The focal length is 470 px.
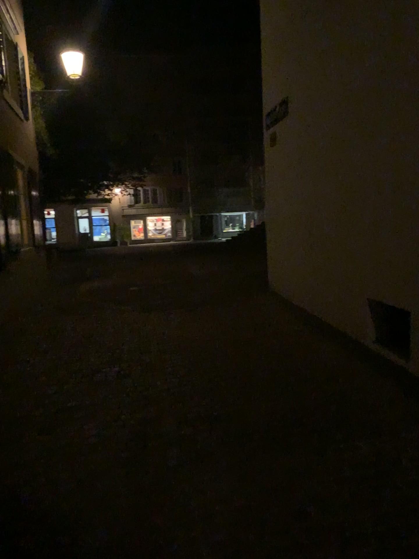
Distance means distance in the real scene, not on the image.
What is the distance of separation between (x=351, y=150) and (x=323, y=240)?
1031 mm

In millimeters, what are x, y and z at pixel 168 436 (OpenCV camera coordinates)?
(-252, 1017, 2898)

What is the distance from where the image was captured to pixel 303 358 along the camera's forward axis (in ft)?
13.6

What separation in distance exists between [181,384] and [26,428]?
1199mm

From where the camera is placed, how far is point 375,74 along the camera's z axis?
347 centimetres

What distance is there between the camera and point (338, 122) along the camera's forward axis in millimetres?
4145

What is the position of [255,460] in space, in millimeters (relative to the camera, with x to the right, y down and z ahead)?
(258, 1032, 2564)

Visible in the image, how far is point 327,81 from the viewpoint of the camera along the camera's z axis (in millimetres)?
4316

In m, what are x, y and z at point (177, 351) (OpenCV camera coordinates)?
(-0.31, 0.77, 4.56)

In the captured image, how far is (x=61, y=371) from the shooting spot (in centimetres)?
410

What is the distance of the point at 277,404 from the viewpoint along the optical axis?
10.7 feet

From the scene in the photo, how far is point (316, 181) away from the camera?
15.6ft

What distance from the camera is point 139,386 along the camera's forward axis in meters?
3.73

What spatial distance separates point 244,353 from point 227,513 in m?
2.26

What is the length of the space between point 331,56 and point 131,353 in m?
3.33

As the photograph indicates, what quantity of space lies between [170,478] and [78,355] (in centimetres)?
232

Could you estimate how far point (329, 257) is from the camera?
454 centimetres

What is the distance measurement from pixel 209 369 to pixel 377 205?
1.93m
